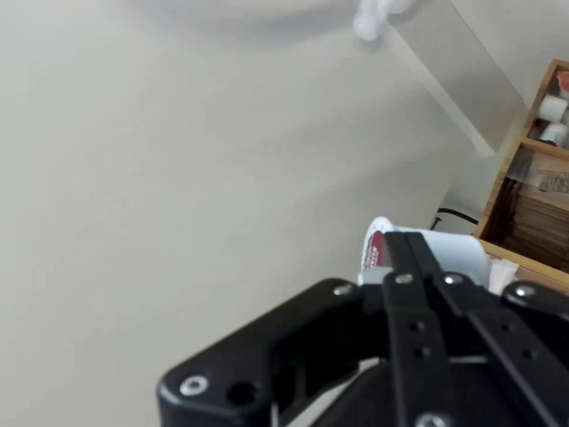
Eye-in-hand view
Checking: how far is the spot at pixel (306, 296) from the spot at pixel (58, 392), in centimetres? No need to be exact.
Around 31 cm.
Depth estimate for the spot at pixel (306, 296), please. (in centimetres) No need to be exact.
11 cm, roughly.
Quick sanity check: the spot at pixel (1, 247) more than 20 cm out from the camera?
Yes.
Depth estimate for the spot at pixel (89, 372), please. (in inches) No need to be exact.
Its depth is about 14 in.
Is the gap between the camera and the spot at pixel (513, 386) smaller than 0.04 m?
No.
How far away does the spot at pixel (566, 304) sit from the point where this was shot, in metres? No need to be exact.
The spot at pixel (566, 304) sits about 0.11 m away.
